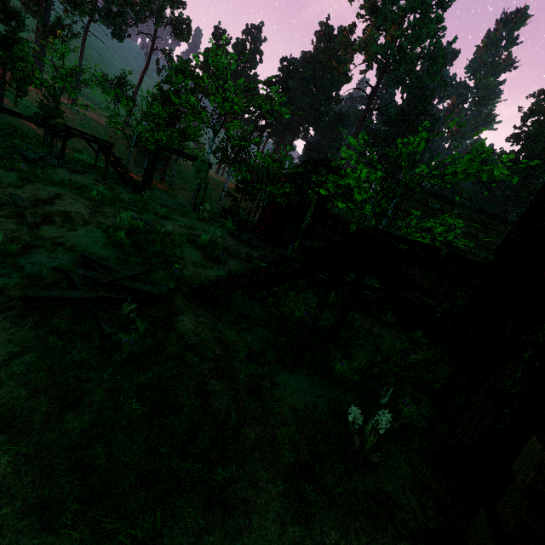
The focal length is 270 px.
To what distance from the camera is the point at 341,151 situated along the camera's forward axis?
18.9 ft

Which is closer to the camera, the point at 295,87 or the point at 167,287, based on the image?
the point at 167,287

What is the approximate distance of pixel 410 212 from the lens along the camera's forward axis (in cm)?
2028

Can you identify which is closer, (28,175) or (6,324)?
(6,324)

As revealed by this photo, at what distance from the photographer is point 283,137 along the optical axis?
66.4m

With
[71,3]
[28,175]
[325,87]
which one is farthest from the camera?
[325,87]

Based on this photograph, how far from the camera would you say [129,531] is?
1921mm

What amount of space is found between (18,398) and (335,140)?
65.0m

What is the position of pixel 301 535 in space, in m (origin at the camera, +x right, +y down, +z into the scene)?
(0.23, 2.11, 2.19)

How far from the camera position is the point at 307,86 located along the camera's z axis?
174 feet

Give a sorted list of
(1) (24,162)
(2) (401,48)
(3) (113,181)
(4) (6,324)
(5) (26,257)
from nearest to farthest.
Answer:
(4) (6,324) → (5) (26,257) → (1) (24,162) → (3) (113,181) → (2) (401,48)

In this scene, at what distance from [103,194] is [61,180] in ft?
6.32

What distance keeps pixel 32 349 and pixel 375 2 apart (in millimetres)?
61352

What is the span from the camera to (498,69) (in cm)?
6950

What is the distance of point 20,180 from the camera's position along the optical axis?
8.72 meters

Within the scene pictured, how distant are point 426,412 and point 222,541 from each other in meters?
3.07

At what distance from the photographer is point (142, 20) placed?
42.8 metres

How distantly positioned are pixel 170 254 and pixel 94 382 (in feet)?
15.9

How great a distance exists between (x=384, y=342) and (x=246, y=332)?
156 inches

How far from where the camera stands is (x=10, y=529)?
1785 millimetres

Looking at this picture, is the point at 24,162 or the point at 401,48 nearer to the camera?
the point at 24,162

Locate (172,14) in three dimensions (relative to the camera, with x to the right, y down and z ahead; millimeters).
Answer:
(-14688, -37938, 40000)

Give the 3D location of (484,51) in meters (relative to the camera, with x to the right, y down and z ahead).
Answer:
(55.62, -58.08, 71.62)
